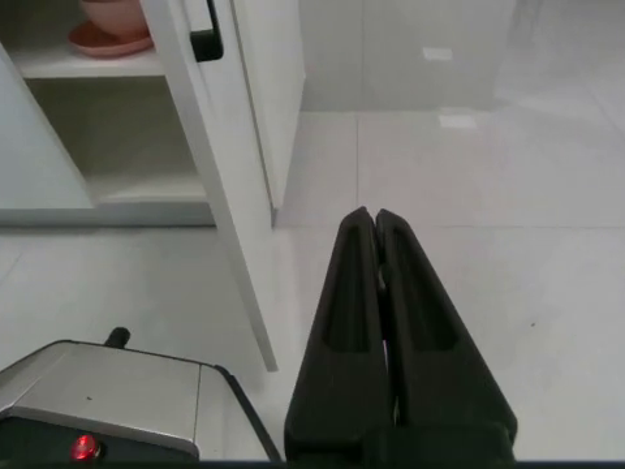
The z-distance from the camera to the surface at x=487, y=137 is 119.6 cm.
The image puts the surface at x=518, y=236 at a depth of 94.5 cm.
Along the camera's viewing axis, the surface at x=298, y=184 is 111.5 cm out.
